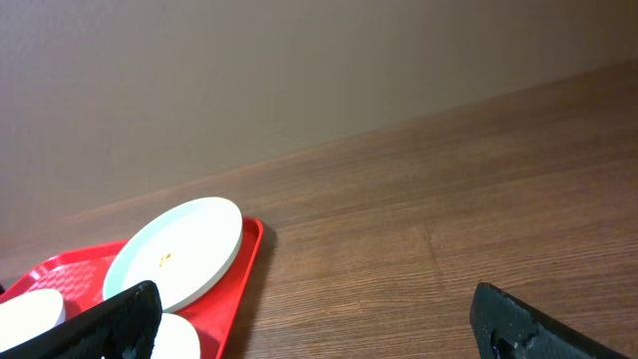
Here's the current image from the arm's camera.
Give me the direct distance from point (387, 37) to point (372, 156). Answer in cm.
19.1 cm
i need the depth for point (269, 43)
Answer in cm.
52.2 cm
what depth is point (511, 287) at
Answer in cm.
25.7 cm
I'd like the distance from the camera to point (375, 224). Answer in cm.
37.2 cm
